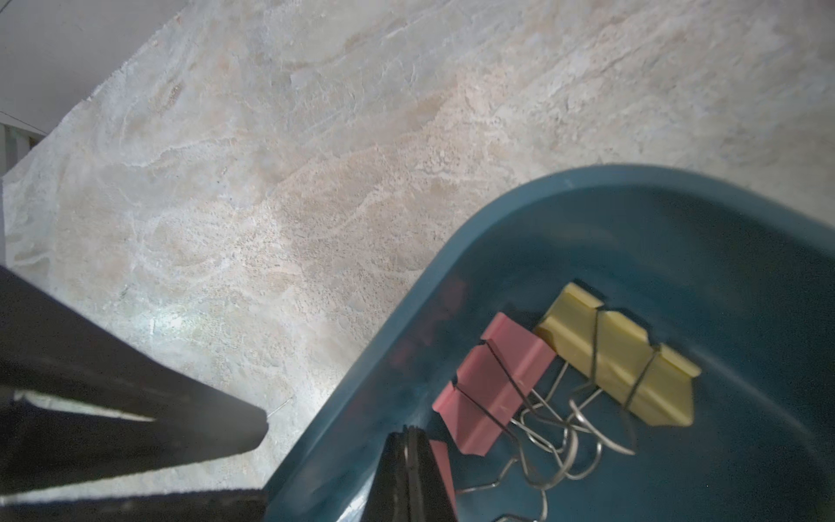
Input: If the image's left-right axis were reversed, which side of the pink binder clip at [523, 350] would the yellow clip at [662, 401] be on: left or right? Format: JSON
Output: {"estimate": "left"}
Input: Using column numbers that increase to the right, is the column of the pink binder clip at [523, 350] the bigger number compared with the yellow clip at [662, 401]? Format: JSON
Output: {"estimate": "no"}
